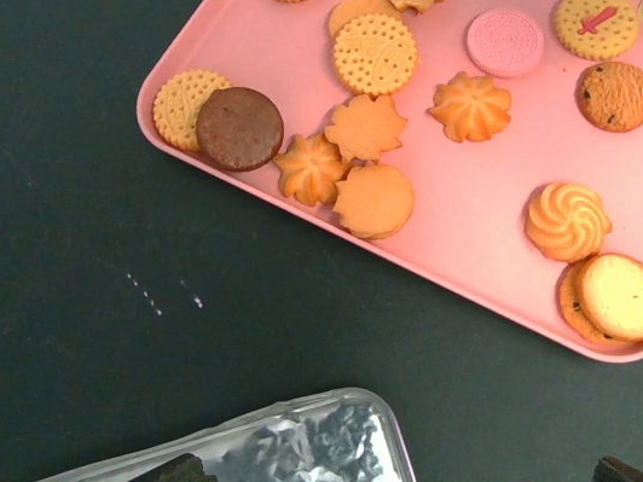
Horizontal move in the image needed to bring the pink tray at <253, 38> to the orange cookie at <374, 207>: right.
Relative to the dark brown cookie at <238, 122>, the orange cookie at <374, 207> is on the right in the image.
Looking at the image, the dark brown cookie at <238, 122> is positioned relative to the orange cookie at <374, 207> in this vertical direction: up.
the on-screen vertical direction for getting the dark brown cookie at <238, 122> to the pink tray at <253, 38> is up
